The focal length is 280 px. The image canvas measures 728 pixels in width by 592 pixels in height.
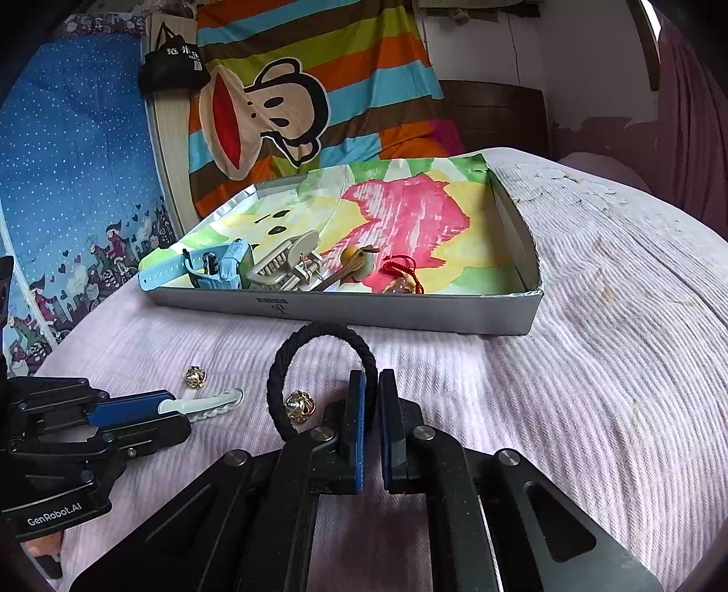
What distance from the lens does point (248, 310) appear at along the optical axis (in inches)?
7.35

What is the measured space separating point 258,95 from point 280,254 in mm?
1403

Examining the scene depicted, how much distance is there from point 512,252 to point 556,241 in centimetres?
4.3

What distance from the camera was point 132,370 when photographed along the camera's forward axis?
0.152 metres

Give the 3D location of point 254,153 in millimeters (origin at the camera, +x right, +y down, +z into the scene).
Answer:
(-499, -688, 1047)

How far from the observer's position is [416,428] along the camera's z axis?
0.079m

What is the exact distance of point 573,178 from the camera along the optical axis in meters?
0.265

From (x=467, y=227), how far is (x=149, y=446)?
0.289 metres

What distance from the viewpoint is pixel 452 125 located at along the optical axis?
1.153 m

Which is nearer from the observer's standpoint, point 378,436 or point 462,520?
point 462,520

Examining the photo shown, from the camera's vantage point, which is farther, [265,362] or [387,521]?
[265,362]

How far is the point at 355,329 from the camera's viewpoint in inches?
6.44

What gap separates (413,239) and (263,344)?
0.158m

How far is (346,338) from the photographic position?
5.27 inches

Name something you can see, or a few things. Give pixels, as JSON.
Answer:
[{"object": "black hair tie", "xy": [319, 337]}]

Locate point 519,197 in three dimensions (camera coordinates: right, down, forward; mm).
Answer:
(173, -123, 262)

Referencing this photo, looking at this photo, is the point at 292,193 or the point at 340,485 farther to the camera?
the point at 292,193

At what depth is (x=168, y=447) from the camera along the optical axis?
10.9cm
